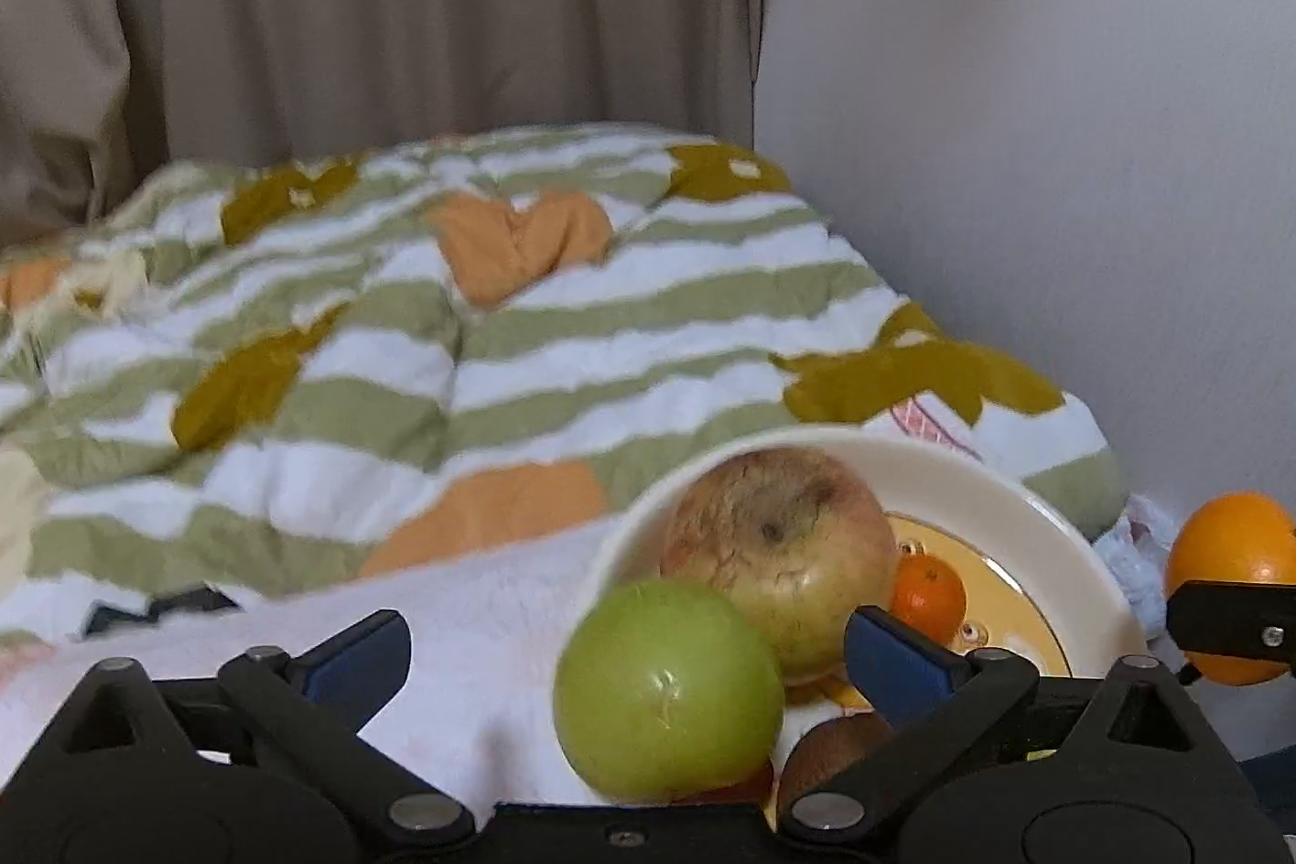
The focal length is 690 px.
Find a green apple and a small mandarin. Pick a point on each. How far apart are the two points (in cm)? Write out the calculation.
Green apple: at (670, 688), depth ≈ 14.1 cm
Small mandarin: at (928, 601), depth ≈ 20.3 cm
Offset across the image ≈ 8.8 cm
Depth offset = 20.3 - 14.1 = 6.2 cm
Distance = sqrt(offset across the image^2 + depth offset^2) = sqrt(8.8^2 + 6.2^2) = 10.8 cm
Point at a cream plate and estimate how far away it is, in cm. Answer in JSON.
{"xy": [1034, 508], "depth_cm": 23.1}
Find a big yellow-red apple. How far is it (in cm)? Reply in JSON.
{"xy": [780, 546], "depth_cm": 18.0}
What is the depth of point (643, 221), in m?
0.797
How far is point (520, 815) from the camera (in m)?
0.062
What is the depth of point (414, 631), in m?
0.231
